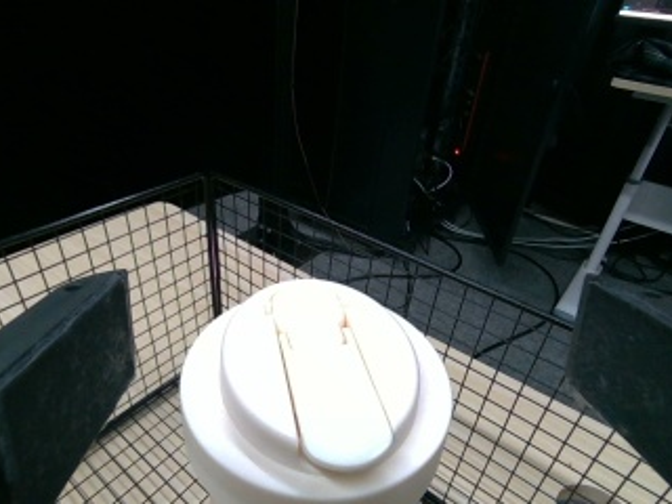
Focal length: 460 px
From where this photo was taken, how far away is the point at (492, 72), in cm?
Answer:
about 178.1 centimetres
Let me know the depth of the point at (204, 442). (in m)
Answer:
about 0.121 metres
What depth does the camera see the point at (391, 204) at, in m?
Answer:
about 1.682 metres
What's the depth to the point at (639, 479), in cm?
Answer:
about 32.9 centimetres
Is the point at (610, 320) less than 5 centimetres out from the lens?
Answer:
no
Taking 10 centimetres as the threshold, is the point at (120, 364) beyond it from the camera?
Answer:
no
